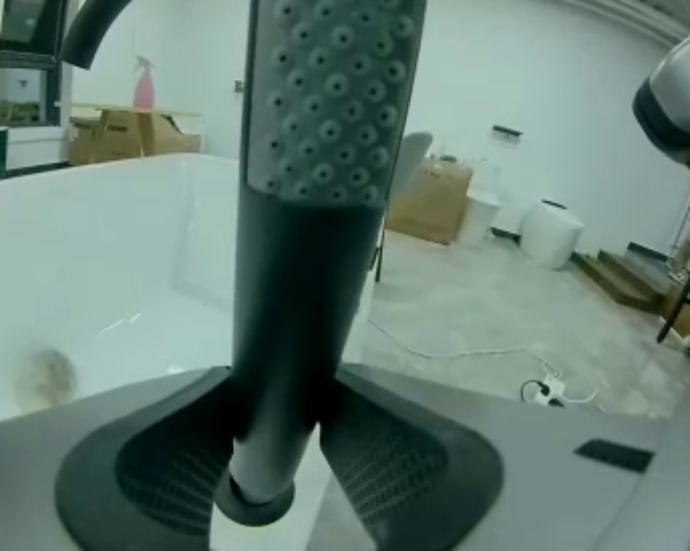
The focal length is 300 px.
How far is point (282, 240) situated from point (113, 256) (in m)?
0.86

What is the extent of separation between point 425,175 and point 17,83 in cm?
354.0

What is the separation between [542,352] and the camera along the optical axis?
1.38m

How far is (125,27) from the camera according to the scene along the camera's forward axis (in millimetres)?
1925

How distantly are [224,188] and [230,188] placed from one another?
22mm

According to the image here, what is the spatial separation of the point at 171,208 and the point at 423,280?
4.545 feet

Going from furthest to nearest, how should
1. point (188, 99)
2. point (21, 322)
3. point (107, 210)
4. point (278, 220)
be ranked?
point (188, 99)
point (107, 210)
point (21, 322)
point (278, 220)

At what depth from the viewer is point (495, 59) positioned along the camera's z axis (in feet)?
8.02

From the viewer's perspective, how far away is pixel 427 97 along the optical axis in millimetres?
2700

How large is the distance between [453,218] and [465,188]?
24.7cm

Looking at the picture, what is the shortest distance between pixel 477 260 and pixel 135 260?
7.467ft

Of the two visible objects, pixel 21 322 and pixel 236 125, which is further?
pixel 236 125

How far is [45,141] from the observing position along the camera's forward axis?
5.592 feet

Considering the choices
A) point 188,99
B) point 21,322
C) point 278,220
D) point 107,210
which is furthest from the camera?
point 188,99

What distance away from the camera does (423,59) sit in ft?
8.35

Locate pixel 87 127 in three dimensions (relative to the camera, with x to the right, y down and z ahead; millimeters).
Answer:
(-2124, -1216, 1772)

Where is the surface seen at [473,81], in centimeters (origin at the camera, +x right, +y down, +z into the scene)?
(131.8, -177.7, 256.9)

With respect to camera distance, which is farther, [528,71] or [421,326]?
[528,71]

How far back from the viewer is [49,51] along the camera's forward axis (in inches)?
55.99

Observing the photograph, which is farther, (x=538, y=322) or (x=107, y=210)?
(x=538, y=322)

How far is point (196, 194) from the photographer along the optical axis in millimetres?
936

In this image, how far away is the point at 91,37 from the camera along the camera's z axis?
0.371 ft

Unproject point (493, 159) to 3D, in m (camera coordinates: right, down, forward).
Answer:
(1.511, -1.083, 2.866)
